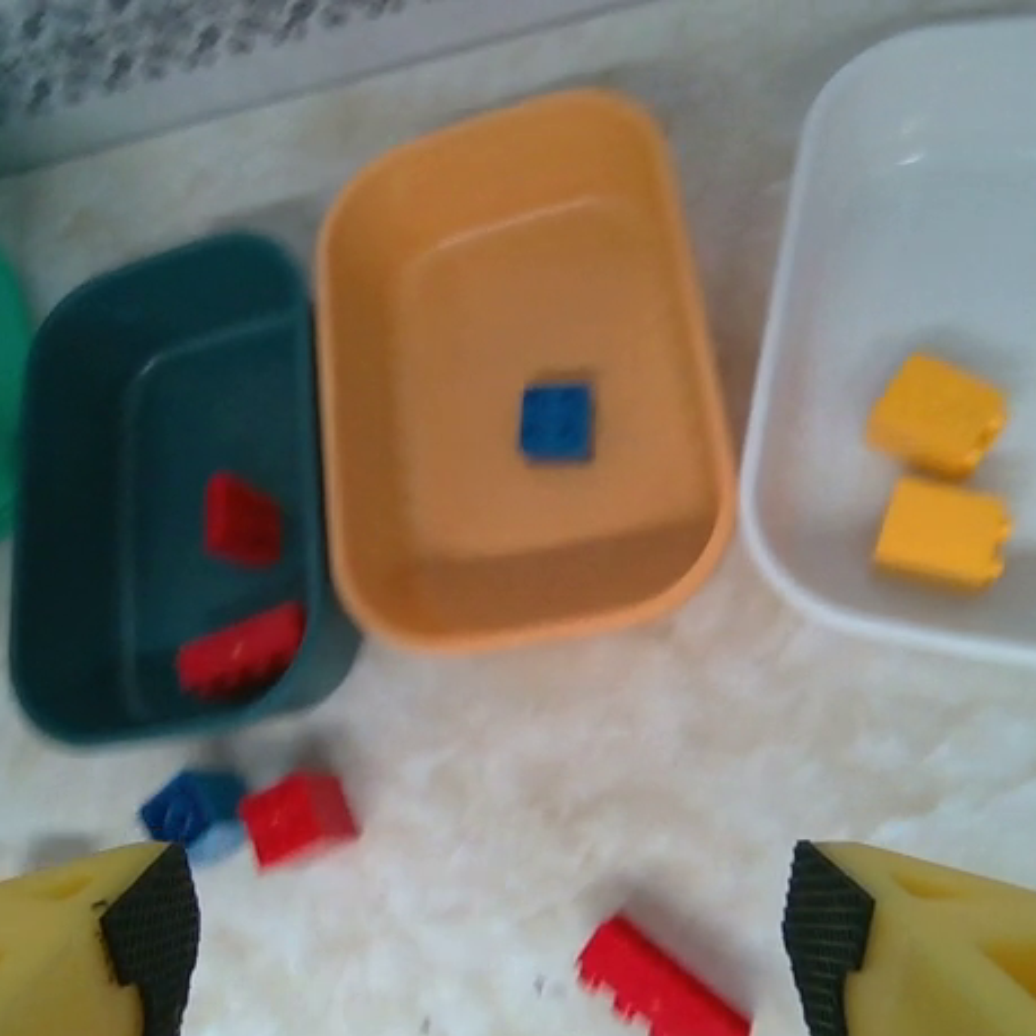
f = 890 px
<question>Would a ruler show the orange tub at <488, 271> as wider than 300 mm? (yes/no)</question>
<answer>no</answer>
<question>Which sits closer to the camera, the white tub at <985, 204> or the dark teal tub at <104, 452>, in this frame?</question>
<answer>white tub</answer>
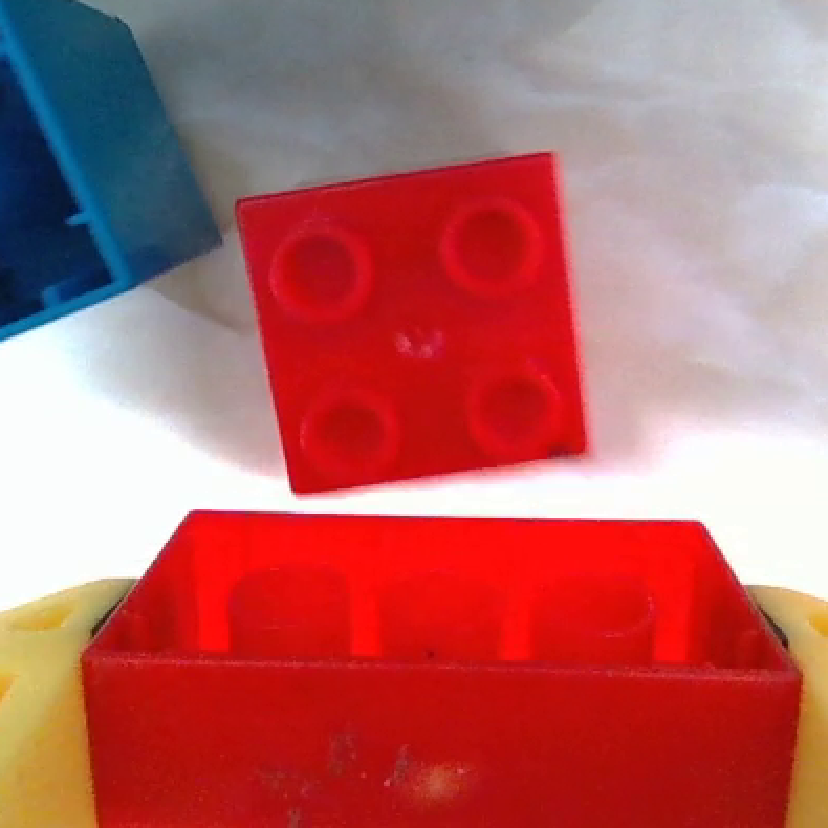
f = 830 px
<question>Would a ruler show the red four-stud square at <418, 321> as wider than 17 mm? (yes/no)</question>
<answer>yes</answer>
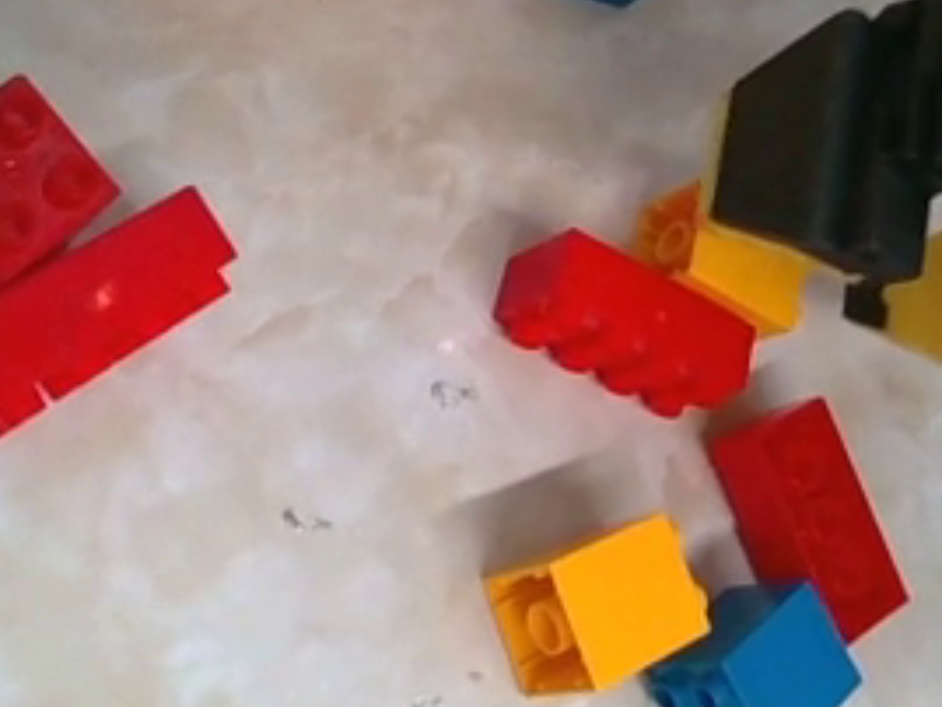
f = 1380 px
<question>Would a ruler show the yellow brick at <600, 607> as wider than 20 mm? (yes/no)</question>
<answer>yes</answer>
